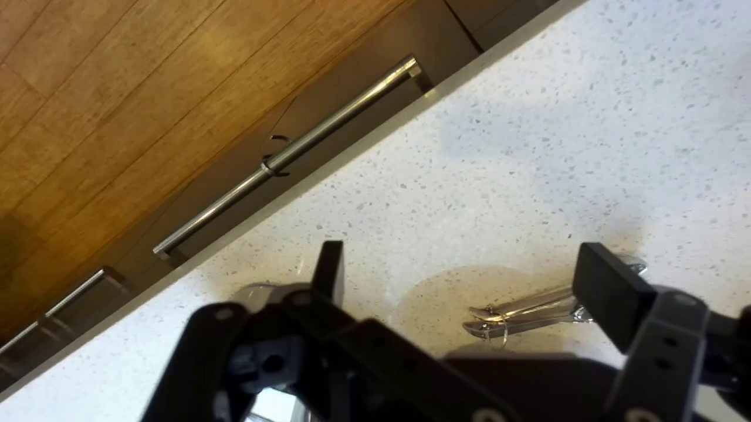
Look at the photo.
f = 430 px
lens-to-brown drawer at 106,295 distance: 685 millimetres
